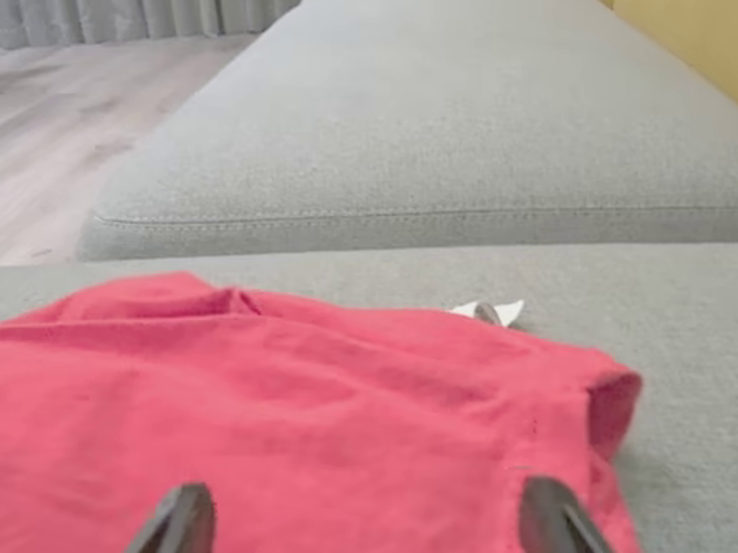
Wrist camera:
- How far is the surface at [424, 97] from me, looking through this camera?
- around 66 centimetres
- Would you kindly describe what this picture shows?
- A pinkish-red cloth lies on a grey upholstered surface in front of the gripper, with a small white and grey object partly hidden behind it, and a pale floor and grey curtain in the background.
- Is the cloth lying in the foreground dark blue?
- No, it is pinkish red.
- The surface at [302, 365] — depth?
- around 18 centimetres
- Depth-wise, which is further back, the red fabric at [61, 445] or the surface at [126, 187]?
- the surface at [126, 187]
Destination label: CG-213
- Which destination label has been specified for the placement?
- CG-213.
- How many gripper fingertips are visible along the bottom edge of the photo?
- Two.
